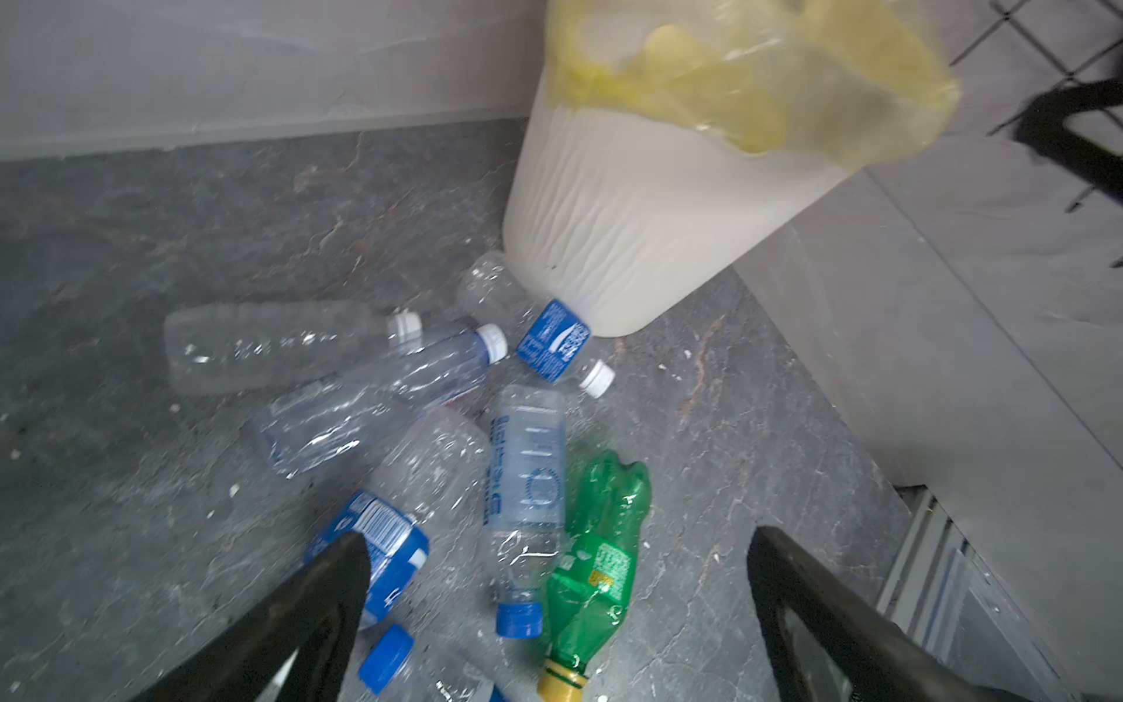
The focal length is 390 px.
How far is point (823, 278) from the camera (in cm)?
56.5
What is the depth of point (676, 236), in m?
0.291
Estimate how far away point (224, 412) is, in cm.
28.4
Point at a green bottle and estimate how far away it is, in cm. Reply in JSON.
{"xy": [594, 574], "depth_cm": 27.8}
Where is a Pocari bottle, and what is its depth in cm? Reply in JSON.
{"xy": [559, 349], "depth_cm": 34.7}
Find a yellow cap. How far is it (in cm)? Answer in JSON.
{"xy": [563, 678], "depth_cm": 25.8}
